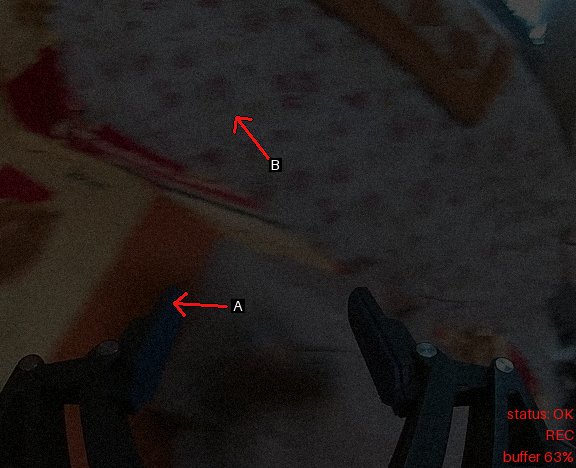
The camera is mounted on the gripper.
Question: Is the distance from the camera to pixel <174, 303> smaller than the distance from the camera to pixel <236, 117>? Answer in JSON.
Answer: {"result": true}

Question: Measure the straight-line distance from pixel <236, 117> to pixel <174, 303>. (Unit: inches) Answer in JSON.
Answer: {"result_in": 11.5}

